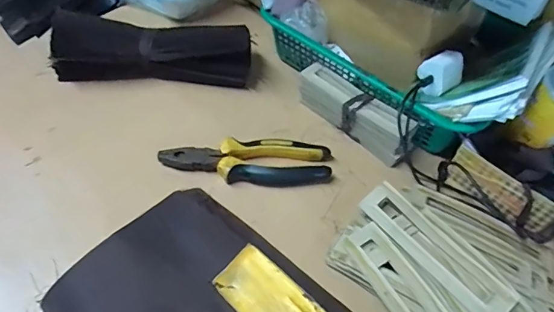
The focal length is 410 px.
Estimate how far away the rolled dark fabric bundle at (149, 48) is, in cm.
56.9
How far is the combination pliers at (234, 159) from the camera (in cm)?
48.7
